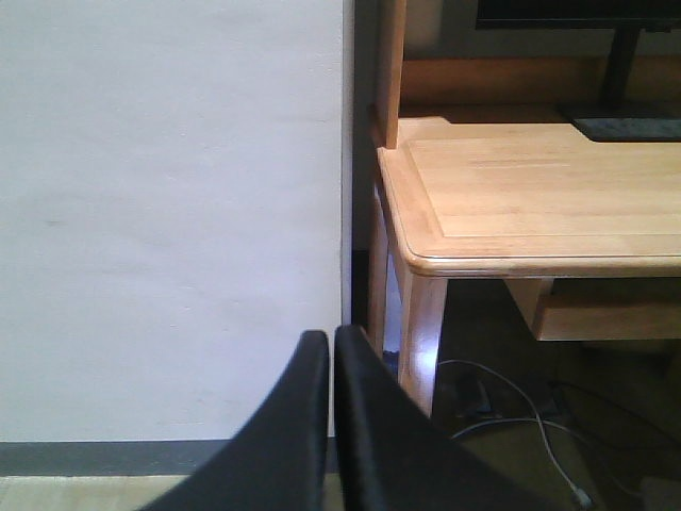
Between the point at (418, 170) and the point at (626, 388), which is further from where the shot was taken? Answer in a sentence.
Answer:
Between the point at (626, 388) and the point at (418, 170), the one lying at greater depth is the point at (626, 388).
Which one is more distant from the lens: the point at (596, 362) or the point at (35, 39)? Answer in a sentence.
Answer:
When the point at (596, 362) and the point at (35, 39) are compared by camera distance, the farther is the point at (596, 362).
Length of the straight line joining the point at (35, 39) and the pale wall at (170, 213) (m)? Answer in a sentence.
Answer:
From the point at (35, 39) to the pale wall at (170, 213) it is 0.286 meters.
how far is the point at (175, 126) from the point at (518, 170) in real life
Measure in m. Answer in a sentence.
Answer:
The segment joining the point at (518, 170) and the point at (175, 126) has a length of 0.470 meters.
The pale wall at (170, 213) farther than the point at (518, 170) by (m)? Answer in a sentence.
Answer:
Seen from the camera, the pale wall at (170, 213) lies further off than the point at (518, 170) by about 0.118 meters.
Tell me how far into the scene the point at (146, 178) sits, measured from the camera. Measure in m. Answer in a sentence.
Answer:
The z-distance from the camera to the point at (146, 178) is 0.780 meters.
Checking: how far is the point at (175, 126) from my camera right now (m)? Answer in a sentence.
Answer:
The point at (175, 126) has a depth from the camera of 0.740 meters.
